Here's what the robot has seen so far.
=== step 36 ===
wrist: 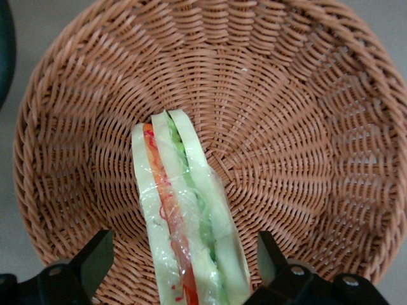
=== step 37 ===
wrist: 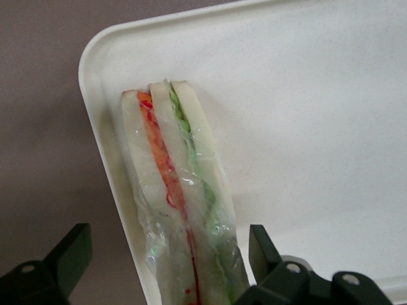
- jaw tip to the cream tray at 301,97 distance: 5 inches
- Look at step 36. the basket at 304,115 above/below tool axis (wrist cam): 3 inches up
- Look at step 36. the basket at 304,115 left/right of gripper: Right
